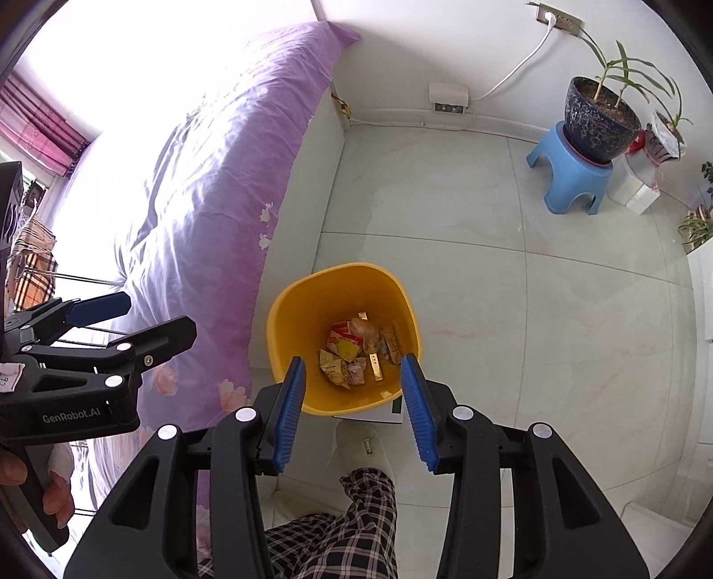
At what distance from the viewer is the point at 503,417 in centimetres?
61.1

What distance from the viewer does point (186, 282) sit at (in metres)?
0.341

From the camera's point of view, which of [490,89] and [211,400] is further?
[490,89]

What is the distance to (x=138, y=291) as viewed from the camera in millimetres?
370

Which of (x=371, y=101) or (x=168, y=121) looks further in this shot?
(x=371, y=101)

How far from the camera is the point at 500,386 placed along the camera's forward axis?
0.637 m

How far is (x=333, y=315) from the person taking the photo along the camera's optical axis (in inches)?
22.70

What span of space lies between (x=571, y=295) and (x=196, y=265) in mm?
946

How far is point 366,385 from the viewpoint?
559mm

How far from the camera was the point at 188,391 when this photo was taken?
0.324 metres

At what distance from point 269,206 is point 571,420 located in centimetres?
95.4

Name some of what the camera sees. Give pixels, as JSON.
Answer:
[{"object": "plaid trouser leg", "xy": [356, 525]}]

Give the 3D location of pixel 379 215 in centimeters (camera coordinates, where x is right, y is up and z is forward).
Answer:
(7.3, 24.7, 84.8)

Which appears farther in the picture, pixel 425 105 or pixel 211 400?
pixel 425 105

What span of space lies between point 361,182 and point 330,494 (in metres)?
1.003

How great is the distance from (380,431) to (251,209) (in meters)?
0.611

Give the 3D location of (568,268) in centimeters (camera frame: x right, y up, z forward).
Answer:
(67.5, 7.9, 67.6)

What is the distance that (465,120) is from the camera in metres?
0.843
